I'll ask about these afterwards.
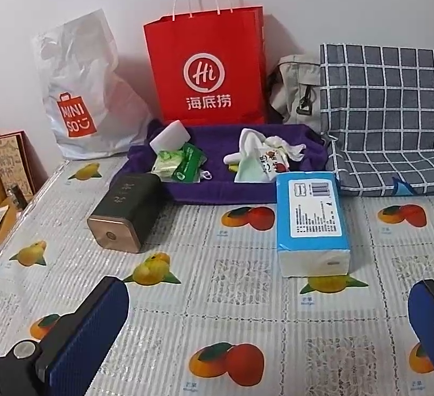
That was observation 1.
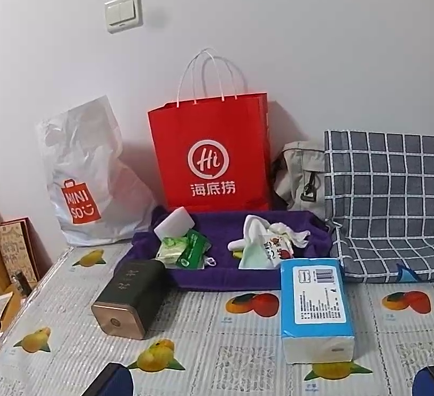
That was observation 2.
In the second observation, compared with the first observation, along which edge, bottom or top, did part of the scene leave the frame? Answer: Bottom.
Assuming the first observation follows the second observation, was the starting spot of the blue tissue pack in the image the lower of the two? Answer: Yes.
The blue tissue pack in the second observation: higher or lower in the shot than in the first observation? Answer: Lower.
